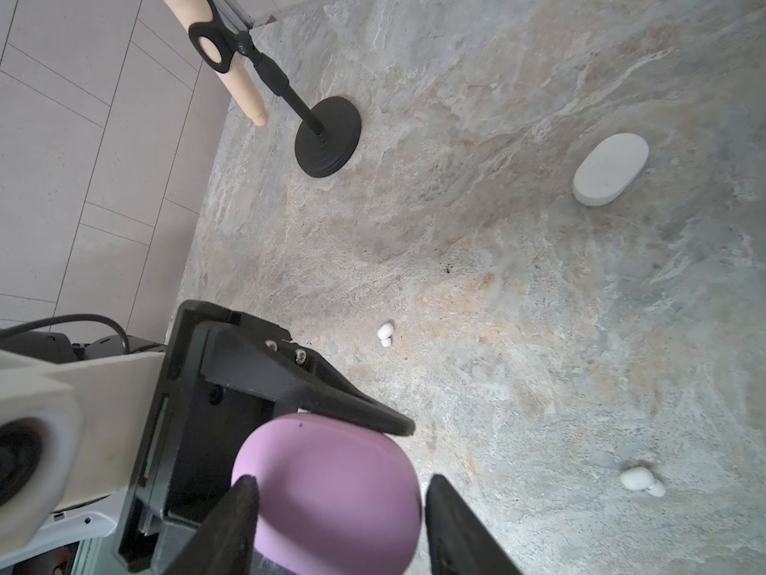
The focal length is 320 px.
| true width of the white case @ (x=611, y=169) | 4.3 centimetres |
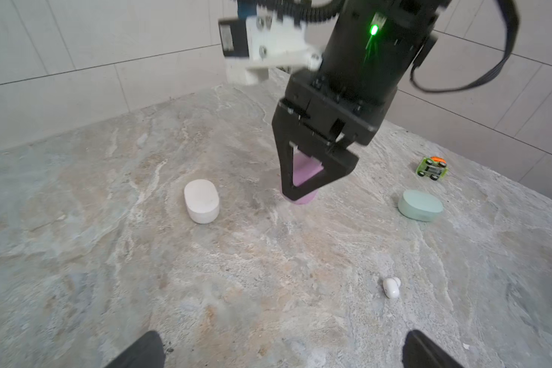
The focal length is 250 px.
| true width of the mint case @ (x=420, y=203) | 6.1 centimetres |
